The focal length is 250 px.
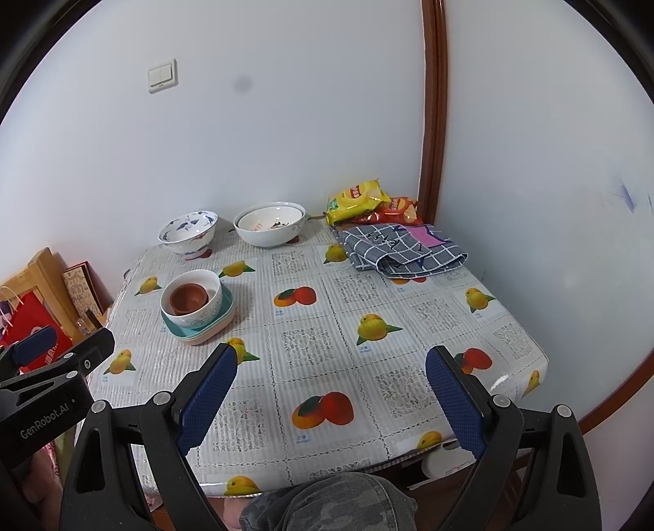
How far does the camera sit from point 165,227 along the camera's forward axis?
59.8 cm

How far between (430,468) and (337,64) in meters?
1.14

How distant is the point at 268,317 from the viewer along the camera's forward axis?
0.45 m

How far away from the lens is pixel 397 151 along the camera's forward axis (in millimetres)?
731

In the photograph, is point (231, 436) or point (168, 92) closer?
point (231, 436)

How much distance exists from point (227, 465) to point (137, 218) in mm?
750

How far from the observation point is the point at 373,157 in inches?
28.60

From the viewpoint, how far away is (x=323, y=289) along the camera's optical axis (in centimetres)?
50.8

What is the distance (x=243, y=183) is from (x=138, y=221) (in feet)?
1.23

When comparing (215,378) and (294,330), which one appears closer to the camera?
(215,378)

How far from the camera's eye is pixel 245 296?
0.49m

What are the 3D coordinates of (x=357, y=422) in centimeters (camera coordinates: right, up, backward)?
(3.2, -19.0, -29.2)

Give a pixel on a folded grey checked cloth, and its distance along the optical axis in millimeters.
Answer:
[402, 253], 560 millimeters

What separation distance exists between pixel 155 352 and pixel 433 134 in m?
0.94

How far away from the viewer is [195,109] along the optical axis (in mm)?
494

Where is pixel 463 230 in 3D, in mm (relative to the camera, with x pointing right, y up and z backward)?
(411, 150, -704)

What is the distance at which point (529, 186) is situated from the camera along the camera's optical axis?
0.42 m

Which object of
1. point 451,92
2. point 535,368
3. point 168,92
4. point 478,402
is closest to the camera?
point 478,402
